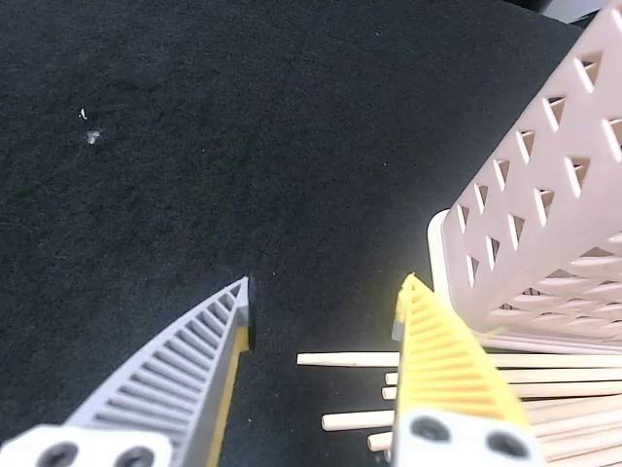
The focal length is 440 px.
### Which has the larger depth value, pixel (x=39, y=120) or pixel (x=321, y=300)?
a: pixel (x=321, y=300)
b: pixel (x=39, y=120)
b

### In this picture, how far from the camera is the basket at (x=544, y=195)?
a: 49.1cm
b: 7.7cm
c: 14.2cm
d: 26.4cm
c

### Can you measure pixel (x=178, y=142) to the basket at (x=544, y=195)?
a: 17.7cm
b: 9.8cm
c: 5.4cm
a

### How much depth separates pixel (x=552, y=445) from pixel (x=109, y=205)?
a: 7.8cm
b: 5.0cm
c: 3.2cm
c

